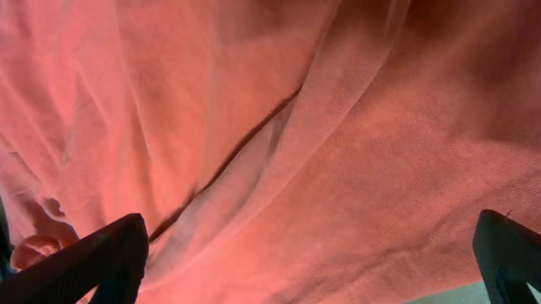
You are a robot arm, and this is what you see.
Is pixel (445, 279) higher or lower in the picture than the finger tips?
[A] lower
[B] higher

[A]

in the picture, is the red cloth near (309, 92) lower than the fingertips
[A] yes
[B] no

[B]

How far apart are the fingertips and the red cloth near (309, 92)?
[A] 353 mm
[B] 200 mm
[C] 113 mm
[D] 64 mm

[D]

